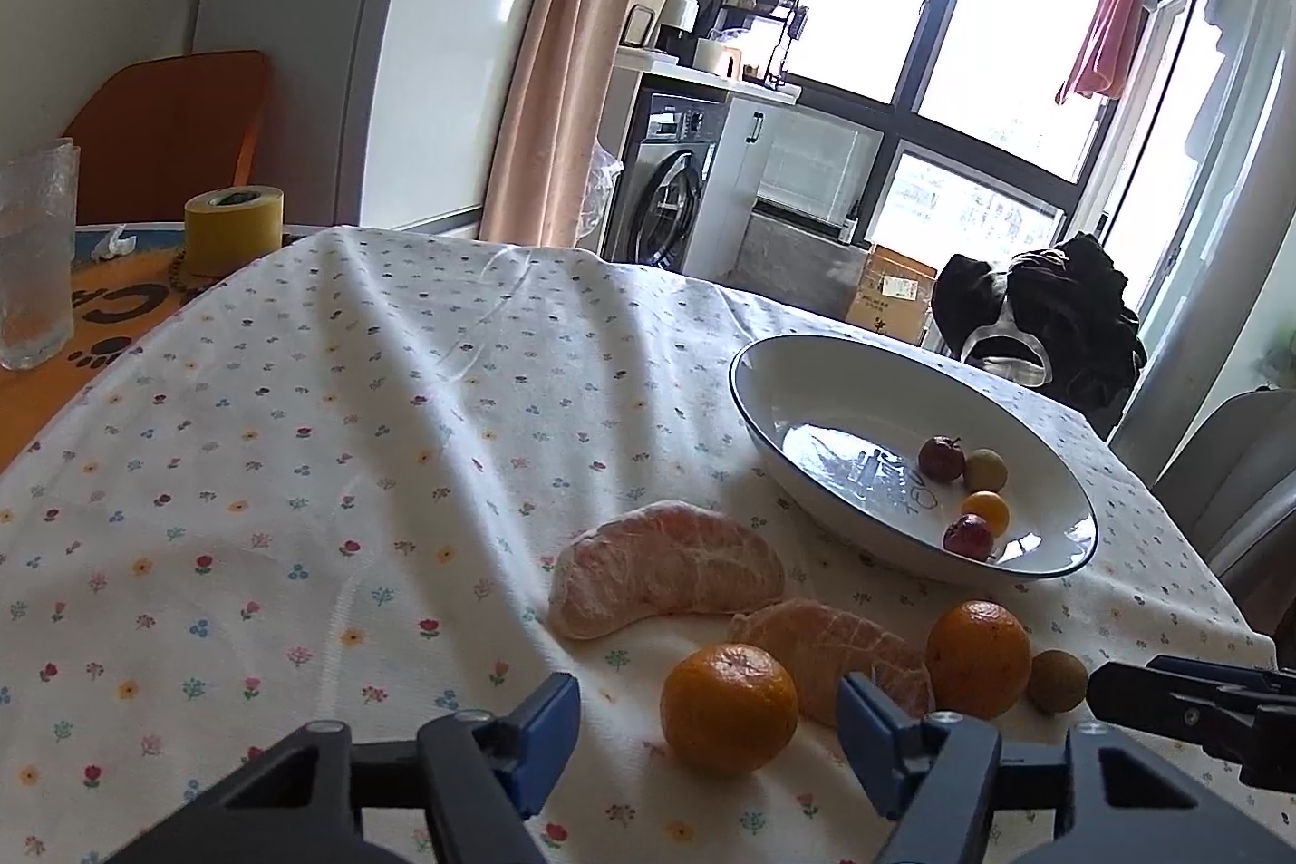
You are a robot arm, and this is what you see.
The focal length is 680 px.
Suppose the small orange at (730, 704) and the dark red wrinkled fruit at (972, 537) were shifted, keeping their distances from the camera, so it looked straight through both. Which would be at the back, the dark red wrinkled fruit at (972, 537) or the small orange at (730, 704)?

The dark red wrinkled fruit.

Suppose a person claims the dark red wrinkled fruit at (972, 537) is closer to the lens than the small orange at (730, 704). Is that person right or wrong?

Wrong.

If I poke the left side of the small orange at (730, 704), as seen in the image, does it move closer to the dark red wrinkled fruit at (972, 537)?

Yes.

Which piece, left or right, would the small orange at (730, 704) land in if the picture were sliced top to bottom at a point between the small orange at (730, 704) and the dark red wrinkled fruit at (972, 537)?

Left.

